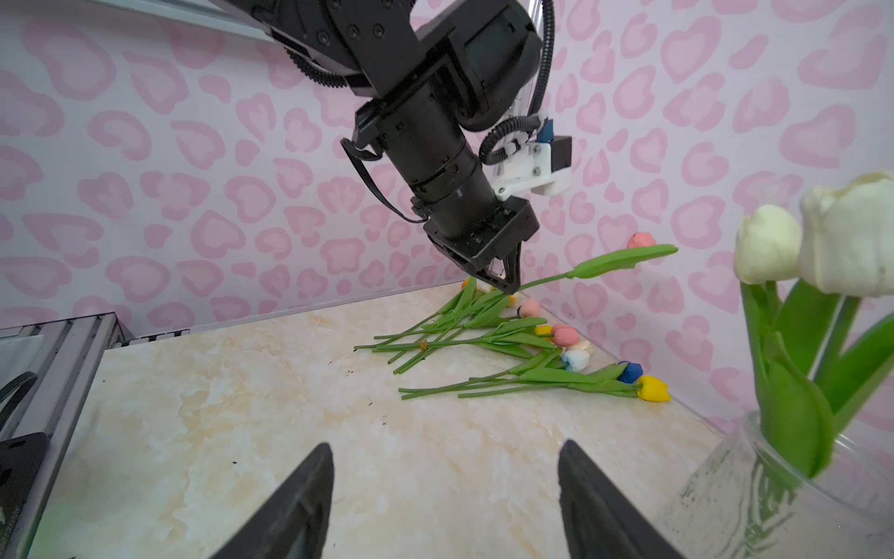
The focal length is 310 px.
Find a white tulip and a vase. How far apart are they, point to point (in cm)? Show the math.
White tulip: at (768, 241), depth ≈ 17.6 cm
Vase: at (749, 507), depth ≈ 17.2 cm
Difference in the image plane ≈ 13.9 cm
Depth difference = 17.6 - 17.2 = 0.4 cm
Straight-line distance = √(difference in the image plane² + depth difference²) = √(13.9² + 0.4²) = 13.9 cm
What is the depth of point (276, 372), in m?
0.425
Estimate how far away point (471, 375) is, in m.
0.473
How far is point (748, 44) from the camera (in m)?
0.403
